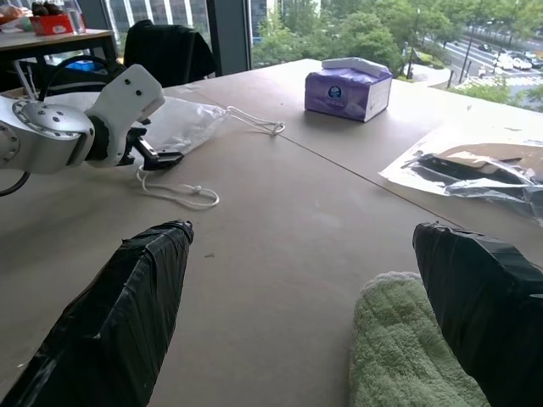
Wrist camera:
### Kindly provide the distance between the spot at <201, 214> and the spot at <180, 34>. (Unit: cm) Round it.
Approximately 108cm.

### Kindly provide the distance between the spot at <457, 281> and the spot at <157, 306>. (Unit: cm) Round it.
Approximately 7cm.

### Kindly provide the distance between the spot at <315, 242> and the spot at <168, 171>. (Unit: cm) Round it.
Approximately 21cm.

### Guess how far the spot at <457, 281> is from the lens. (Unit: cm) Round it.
Approximately 8cm.

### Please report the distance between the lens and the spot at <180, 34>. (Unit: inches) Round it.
Approximately 47in.

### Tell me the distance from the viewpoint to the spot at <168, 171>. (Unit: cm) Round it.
Approximately 40cm.

